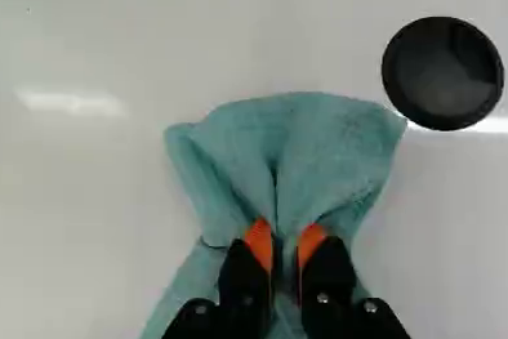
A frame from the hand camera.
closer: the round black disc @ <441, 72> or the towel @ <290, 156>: the towel
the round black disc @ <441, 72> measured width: 9.1cm
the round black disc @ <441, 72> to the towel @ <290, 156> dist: 14.1cm
